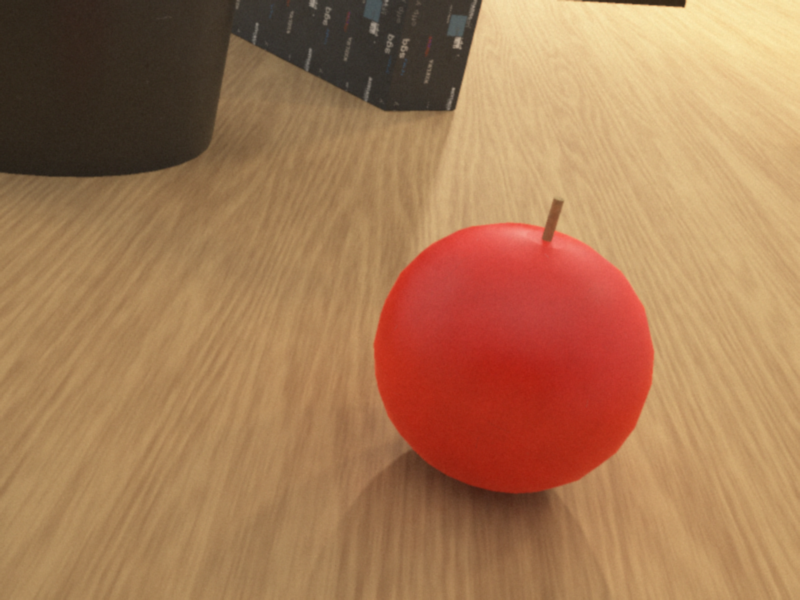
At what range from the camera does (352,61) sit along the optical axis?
1.873 ft

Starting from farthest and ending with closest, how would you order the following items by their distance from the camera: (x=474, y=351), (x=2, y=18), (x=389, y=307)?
1. (x=2, y=18)
2. (x=389, y=307)
3. (x=474, y=351)

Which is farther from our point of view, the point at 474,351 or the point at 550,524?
the point at 550,524

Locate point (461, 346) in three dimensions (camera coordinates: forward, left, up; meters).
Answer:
(0.218, -0.013, -0.010)

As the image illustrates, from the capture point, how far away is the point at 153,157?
39.3 centimetres

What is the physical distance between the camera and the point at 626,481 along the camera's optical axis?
0.875ft

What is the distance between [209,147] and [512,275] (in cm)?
24.8

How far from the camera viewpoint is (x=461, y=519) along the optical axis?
0.774 feet

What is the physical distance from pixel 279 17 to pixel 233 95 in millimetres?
114

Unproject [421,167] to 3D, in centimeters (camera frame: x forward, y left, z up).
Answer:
(47.9, -1.0, 6.2)

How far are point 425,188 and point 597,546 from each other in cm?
24.2

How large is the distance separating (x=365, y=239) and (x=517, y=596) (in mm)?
190

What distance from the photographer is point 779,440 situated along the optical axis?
1.008ft

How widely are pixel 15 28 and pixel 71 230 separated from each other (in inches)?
2.81

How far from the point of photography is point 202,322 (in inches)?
11.58

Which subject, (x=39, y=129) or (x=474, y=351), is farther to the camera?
(x=39, y=129)

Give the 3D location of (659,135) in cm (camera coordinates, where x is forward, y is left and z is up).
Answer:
(65.9, -16.7, 10.6)

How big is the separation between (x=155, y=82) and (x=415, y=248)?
4.48 inches

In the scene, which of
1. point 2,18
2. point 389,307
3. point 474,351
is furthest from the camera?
point 2,18

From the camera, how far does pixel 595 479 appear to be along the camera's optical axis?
26.4 cm

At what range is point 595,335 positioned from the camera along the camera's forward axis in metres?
0.219

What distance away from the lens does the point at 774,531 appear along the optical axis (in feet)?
0.856
